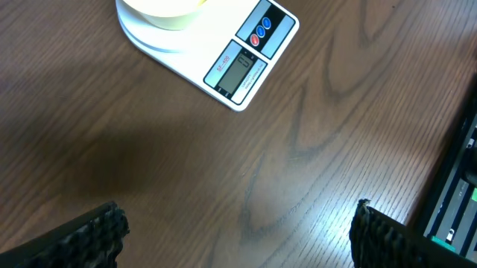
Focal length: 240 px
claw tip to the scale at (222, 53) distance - 246 mm
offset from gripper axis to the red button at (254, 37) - 18 mm right, 48 mm up
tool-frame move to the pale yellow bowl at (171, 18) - 70 mm left, 70 mm up, 204 mm forward
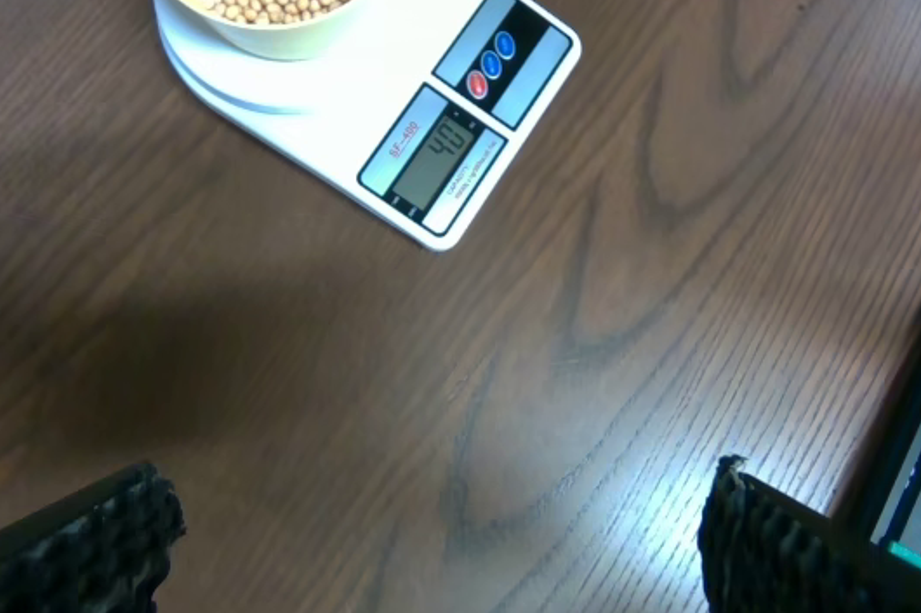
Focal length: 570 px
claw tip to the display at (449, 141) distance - 241 mm
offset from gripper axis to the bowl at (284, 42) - 71 mm left, 67 mm up
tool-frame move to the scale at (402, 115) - 22 mm left, 31 mm up, 244 mm forward
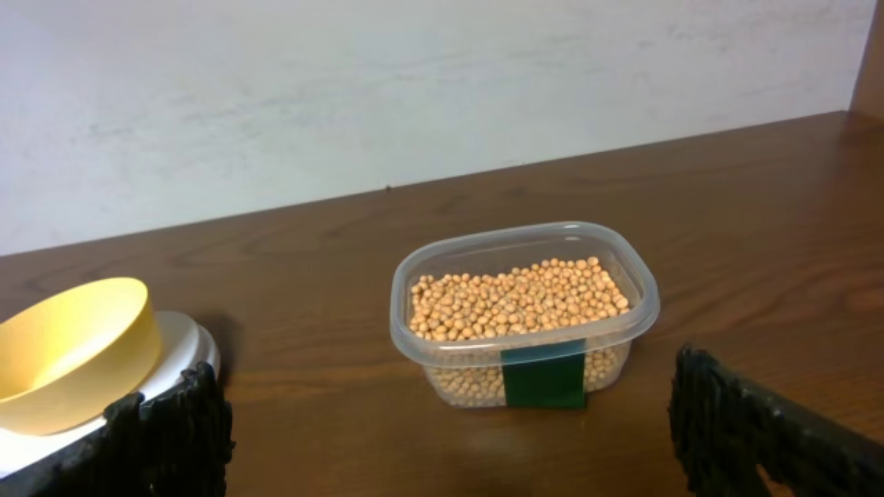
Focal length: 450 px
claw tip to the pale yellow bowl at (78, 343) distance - 368 mm
